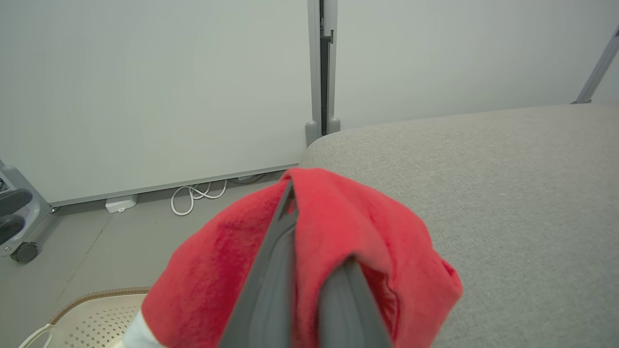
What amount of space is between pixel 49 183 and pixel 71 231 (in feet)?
0.57

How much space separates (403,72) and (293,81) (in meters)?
0.35

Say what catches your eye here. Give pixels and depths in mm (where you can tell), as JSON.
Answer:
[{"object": "caster", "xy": [24, 251]}, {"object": "basket", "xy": [92, 318], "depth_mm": 442}, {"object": "garment", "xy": [334, 241]}]

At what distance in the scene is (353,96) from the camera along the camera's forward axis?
76.0cm

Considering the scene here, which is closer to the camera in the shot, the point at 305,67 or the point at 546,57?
the point at 305,67

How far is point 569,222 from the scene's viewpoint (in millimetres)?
249

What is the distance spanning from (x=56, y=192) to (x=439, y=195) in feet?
3.63

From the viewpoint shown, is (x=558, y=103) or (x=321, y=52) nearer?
(x=321, y=52)

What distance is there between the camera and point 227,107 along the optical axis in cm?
70.3

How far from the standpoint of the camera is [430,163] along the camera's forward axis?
1.164ft

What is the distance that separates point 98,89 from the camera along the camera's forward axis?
60.5 centimetres

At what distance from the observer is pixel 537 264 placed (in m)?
0.22

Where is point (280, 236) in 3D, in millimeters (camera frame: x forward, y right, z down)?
(74, -8, 20)

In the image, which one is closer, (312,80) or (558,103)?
(312,80)

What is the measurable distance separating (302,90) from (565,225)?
63.7 centimetres

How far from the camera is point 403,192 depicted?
1.035 ft

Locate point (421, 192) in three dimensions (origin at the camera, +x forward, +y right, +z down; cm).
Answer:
(30.9, 15.1, 2.7)

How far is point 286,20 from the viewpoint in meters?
0.60
